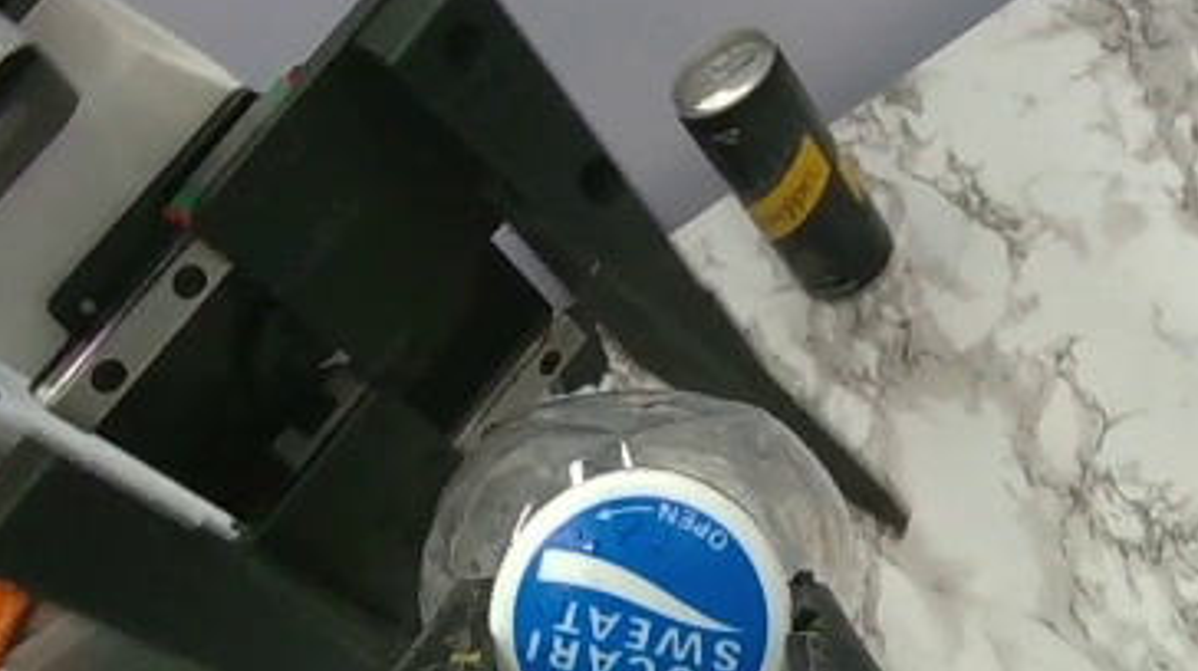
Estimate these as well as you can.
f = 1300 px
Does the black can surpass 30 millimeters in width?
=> yes
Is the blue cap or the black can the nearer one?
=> blue cap
